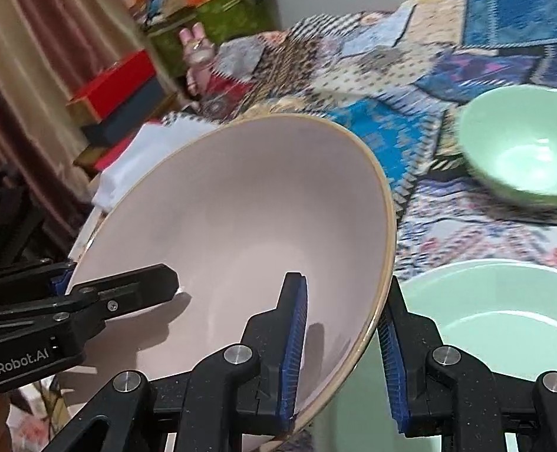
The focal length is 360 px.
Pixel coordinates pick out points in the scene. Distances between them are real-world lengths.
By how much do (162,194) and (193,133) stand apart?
0.627 m

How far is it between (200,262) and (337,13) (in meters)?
1.698

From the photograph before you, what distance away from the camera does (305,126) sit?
14.7 cm

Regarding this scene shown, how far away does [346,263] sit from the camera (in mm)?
133

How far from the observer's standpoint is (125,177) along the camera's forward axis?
2.546 feet

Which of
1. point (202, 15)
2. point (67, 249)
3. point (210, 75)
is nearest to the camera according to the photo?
point (210, 75)

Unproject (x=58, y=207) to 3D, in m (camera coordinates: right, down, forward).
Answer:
(-1.046, -0.066, 1.489)

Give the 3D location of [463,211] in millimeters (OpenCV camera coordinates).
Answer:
(152, -10, 274)

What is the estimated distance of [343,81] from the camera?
59.6cm

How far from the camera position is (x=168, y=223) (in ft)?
0.622

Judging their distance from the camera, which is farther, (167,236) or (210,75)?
(210,75)

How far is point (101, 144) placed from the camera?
39.43 inches

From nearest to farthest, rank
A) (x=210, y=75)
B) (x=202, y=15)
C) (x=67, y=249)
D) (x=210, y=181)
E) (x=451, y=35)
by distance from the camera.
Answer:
(x=210, y=181) → (x=451, y=35) → (x=210, y=75) → (x=202, y=15) → (x=67, y=249)

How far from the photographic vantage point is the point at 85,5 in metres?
1.328

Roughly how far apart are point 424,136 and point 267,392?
36.1 centimetres

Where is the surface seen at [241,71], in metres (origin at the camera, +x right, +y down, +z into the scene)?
(-0.114, -0.434, 0.970)

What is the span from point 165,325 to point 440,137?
324mm

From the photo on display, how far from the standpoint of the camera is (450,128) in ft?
1.149

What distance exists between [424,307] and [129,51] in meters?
1.768

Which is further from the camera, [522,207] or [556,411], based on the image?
[522,207]

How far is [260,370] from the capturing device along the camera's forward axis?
0.080m

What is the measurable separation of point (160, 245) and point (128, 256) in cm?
1.9
